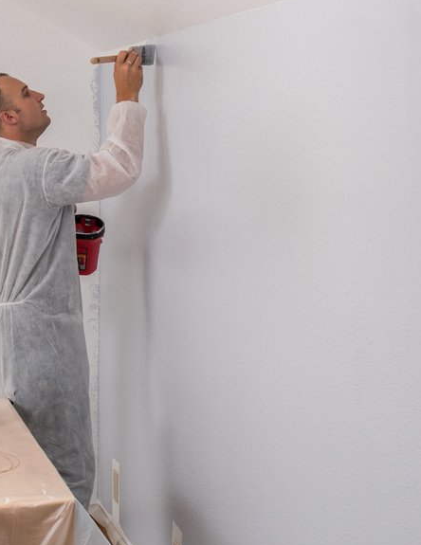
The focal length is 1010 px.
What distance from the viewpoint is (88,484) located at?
9.19 feet

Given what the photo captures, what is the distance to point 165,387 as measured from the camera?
2.79 m

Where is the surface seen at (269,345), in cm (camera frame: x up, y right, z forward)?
(-15, 12, 203)

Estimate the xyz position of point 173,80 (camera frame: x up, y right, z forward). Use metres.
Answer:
(0.50, -0.10, 2.61)

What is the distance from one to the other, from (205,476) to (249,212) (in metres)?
0.72

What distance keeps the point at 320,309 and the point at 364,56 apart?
0.46m

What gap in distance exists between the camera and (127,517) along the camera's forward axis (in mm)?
3298

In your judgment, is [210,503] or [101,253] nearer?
[210,503]

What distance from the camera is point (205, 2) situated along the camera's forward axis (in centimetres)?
218

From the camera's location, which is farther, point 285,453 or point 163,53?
point 163,53

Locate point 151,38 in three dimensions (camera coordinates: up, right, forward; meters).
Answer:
(0.66, -0.17, 2.81)

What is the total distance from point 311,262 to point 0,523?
69 cm

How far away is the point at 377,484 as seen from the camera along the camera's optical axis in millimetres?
1612

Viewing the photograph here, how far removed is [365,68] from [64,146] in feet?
6.96

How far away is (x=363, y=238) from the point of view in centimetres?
162

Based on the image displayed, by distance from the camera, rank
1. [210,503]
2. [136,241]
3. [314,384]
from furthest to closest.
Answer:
1. [136,241]
2. [210,503]
3. [314,384]

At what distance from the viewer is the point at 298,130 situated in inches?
73.0

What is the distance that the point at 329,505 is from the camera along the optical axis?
1782 mm

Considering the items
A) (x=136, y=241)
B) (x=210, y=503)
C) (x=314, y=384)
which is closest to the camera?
(x=314, y=384)

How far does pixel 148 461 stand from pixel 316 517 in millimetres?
1215

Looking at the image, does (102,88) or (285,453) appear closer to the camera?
(285,453)

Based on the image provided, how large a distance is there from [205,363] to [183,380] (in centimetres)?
20

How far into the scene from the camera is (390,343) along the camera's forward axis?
1.56 m
